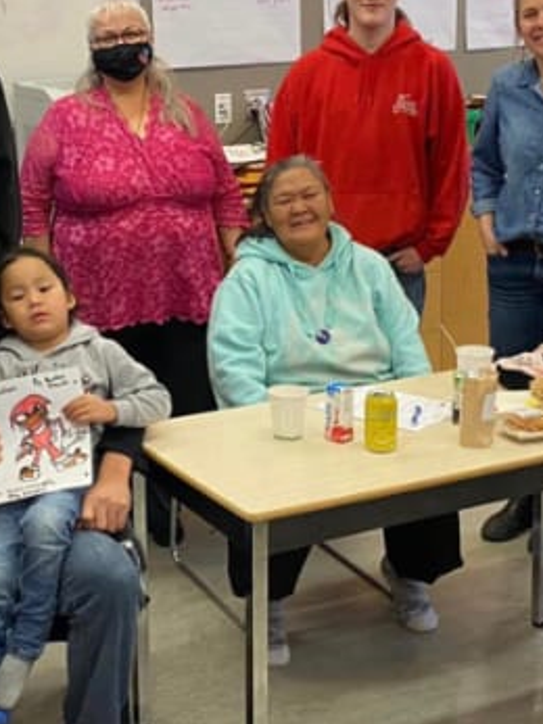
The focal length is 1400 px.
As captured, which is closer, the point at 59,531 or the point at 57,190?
the point at 59,531

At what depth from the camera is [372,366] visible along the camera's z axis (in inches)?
130

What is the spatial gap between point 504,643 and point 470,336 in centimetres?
204

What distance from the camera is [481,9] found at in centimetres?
548

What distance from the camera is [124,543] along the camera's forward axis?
8.89 ft

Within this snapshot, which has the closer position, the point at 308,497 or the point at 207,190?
the point at 308,497

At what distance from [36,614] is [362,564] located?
1469mm

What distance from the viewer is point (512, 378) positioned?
312cm

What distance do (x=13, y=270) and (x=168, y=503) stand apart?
1378 millimetres

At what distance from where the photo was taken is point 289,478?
259cm

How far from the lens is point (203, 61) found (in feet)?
16.4

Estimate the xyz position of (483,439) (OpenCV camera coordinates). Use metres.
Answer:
(0.42, 0.15, 2.74)

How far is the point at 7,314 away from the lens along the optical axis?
2.79 m

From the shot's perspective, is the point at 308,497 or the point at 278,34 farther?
the point at 278,34

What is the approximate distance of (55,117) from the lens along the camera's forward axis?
3571 mm

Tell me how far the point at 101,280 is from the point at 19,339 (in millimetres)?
835

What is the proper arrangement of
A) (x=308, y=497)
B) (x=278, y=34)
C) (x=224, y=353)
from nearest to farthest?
(x=308, y=497), (x=224, y=353), (x=278, y=34)

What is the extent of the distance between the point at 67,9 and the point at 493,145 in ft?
5.39

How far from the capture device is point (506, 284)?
3764mm

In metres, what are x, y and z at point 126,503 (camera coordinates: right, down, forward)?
(-0.28, 0.27, 2.72)

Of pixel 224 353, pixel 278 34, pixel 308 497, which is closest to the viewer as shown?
pixel 308 497

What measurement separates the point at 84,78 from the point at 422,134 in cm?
91

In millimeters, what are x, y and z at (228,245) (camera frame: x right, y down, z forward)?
(-115, -318, 3832)
